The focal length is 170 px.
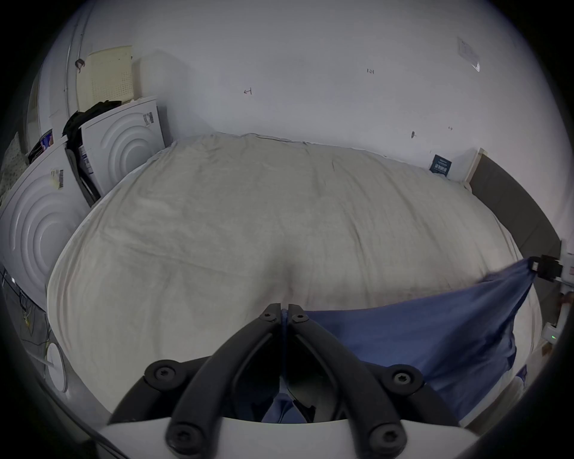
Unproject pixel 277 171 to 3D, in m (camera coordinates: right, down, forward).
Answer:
(-0.030, -0.184, 0.511)

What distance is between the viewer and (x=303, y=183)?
466 millimetres

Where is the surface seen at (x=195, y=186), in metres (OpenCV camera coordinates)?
(-0.262, -0.127, 0.431)

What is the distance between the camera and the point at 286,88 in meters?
0.704

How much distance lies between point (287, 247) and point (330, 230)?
3.91 inches

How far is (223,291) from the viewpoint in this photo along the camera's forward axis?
0.781 feet

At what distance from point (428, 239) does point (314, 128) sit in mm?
812

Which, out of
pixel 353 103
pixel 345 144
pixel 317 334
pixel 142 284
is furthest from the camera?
pixel 345 144

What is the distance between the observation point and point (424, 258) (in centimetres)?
30.2

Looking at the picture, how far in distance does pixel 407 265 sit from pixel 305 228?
23.0cm

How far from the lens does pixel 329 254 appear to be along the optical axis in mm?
299

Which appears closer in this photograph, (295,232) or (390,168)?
(295,232)

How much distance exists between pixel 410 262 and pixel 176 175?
69.9cm

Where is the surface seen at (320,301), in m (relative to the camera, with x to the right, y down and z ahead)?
(0.050, 0.107, 0.237)

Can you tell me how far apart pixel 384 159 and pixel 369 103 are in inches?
12.77

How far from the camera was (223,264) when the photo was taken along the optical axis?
270mm

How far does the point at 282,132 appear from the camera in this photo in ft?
2.914

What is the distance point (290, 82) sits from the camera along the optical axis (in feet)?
2.232

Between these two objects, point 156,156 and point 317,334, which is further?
point 156,156

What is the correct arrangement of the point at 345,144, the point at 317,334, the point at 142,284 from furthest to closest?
the point at 345,144 → the point at 142,284 → the point at 317,334

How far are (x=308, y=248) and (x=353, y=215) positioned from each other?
153 mm

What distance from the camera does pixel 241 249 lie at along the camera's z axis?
0.295m
